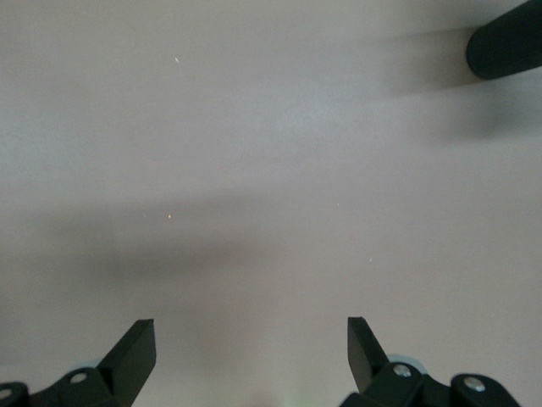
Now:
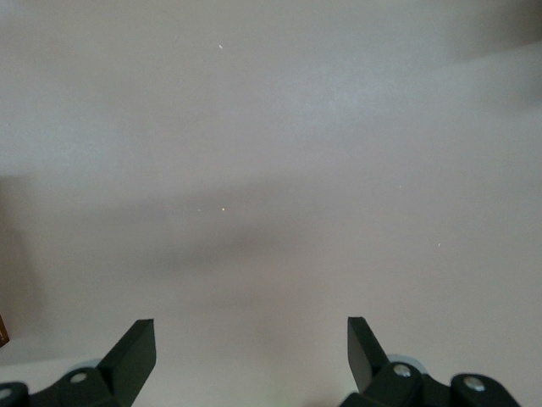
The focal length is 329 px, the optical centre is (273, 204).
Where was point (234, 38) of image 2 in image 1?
[190, 53]
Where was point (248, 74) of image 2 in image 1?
[202, 88]
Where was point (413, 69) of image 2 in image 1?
[353, 99]
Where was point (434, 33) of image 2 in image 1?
[372, 69]
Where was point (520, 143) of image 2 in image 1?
[441, 172]
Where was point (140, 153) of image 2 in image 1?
[87, 155]
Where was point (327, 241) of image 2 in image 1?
[269, 252]
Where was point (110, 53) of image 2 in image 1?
[63, 54]
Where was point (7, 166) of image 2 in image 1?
out of view
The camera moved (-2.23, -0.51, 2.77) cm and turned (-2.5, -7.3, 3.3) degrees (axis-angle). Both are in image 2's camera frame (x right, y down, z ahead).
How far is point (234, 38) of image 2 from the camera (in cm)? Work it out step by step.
In image 1: (190, 53)
Lens distortion: small
Without the rotation = (190, 53) rotated by (2.5, 7.3, -3.3) degrees = (223, 43)
Parallax in x = 223 - 234 = -11 px
Pixels from centre = 223 - 273 = -50 px
Depth = (focal length · move right - pixels from centre · move ahead) / parallax = (329 · (-2.23) - (-50) · 2.77) / (-11) = (-733.67 - (-138.5)) / (-11) = -595.17 / (-11) = 54.1 cm
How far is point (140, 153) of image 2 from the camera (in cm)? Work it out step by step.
In image 1: (87, 155)
Lens distortion: small
Without the rotation = (87, 155) rotated by (2.5, 7.3, -3.3) degrees = (135, 153)
Parallax in x = 135 - 140 = -5 px, too small to triangulate
Depth by eye ≈ 58.7 cm
